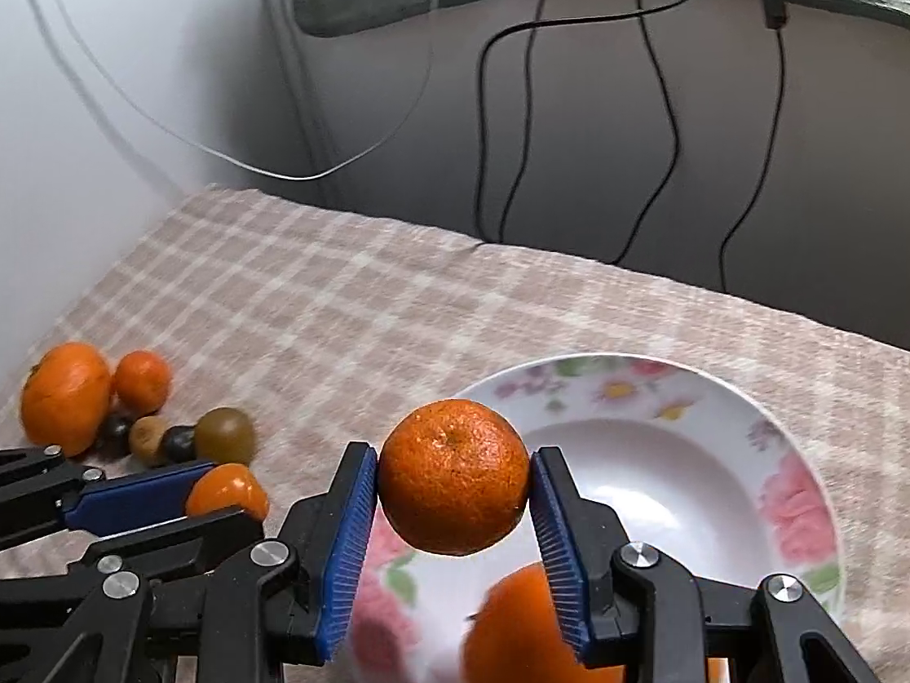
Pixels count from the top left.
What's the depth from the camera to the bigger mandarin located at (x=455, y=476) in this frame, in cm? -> About 10.9 cm from the camera.
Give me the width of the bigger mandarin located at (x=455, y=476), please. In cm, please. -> About 3.6 cm, judging by the image.
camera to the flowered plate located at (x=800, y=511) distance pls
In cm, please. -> About 14.6 cm.
